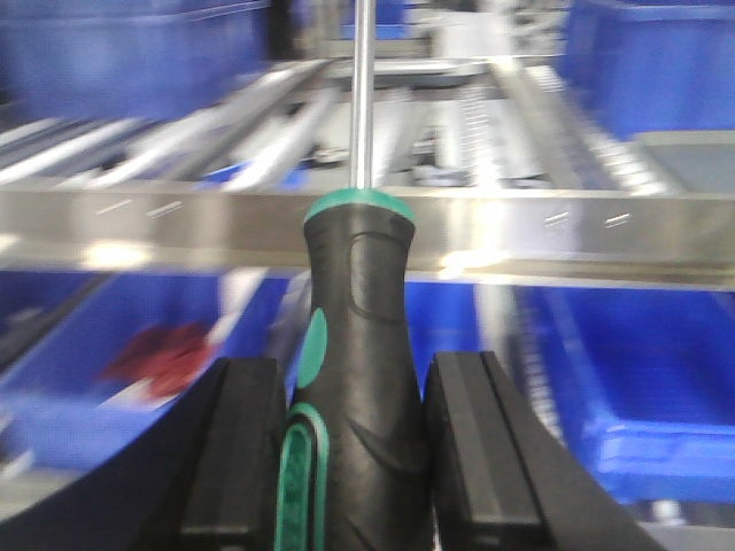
Okay, point (203, 315) versus point (500, 421): which one's closer to the camera? Answer in a sentence.
Of point (500, 421) and point (203, 315), the one nearer the lens is point (500, 421).

I'd like to know which is nearer the camera: point (74, 52) or point (368, 366). Answer in a sentence.
Weighing point (74, 52) against point (368, 366) for camera distance, the nearer is point (368, 366).

What's the distance from my viewpoint to point (320, 421)? No need to be exact. Answer in a sentence.
As far as I can tell, point (320, 421) is 4 in from the camera.

Say whether point (655, 354) is located less than 94 in from the camera that shot this. Yes or no?
yes

Let me check the distance from point (500, 421) to point (320, 421). No need to be exact. Answer in a sentence.
Point (500, 421) and point (320, 421) sit about 1 in from each other.

What distance separates point (368, 366) from point (655, 354)? No need to be exact. Answer in a sentence.
Taking depth into account, point (368, 366) and point (655, 354) are 40 in apart.

What's the camera depth reading for point (188, 61)? No need to be exact. Answer in a sentence.
The distance from the camera to point (188, 61) is 41 in.

